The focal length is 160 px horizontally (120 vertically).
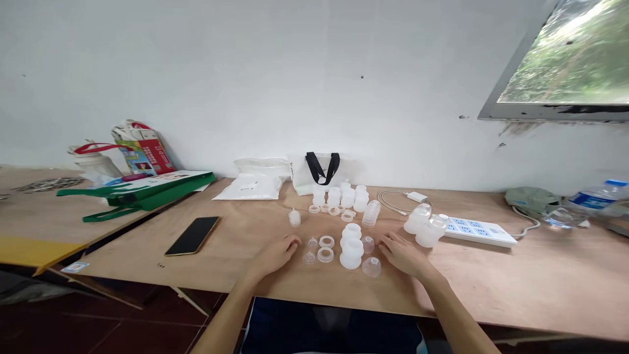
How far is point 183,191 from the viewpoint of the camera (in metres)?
0.714

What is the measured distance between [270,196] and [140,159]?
0.669 meters

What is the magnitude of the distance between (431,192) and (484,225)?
27.4 centimetres

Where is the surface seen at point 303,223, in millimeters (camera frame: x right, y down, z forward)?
(-54, 206, 541)

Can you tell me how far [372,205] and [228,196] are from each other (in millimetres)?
580

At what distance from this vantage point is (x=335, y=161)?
0.605 m

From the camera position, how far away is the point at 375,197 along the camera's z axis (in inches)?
28.35

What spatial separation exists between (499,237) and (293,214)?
2.066ft

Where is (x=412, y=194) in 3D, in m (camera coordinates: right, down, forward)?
(0.428, 0.099, 0.720)

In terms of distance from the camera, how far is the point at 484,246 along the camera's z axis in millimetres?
461

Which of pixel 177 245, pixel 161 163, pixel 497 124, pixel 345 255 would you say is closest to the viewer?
pixel 345 255

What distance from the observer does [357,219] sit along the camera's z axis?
556mm

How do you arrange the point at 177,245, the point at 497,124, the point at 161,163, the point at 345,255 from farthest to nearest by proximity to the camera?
the point at 161,163
the point at 497,124
the point at 177,245
the point at 345,255

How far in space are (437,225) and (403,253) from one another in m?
0.159

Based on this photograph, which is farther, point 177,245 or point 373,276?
point 177,245

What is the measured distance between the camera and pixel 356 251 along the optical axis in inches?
13.96

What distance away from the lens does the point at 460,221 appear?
0.526 metres

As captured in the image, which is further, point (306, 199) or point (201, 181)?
point (201, 181)

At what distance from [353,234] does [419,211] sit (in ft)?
0.780

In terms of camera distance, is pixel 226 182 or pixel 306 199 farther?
pixel 226 182

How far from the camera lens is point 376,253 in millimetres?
425

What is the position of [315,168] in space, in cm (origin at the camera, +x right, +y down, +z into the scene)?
(-1.4, -4.7, 57.9)

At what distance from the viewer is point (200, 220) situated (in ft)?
1.808
